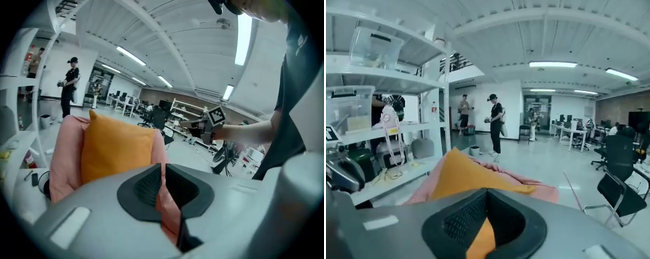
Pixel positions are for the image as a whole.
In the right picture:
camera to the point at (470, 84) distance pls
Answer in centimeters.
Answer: 466.9
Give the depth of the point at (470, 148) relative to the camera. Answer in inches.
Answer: 105.6
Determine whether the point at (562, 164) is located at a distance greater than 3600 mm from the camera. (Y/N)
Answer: N
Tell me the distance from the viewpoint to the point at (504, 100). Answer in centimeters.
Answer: 439.0
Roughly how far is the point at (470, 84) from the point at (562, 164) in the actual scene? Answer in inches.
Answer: 188.9
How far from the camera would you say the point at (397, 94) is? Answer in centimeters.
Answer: 102.3
